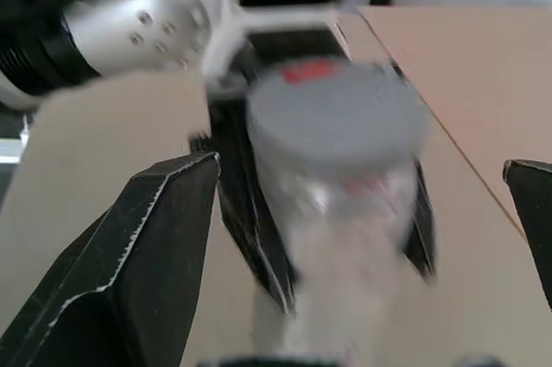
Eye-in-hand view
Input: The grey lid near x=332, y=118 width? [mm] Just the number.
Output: 49
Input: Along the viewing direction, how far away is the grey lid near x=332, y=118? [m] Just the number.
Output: 0.127
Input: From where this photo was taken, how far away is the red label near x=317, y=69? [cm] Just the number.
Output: 14.6
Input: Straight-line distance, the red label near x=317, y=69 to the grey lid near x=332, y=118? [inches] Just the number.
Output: 1.0
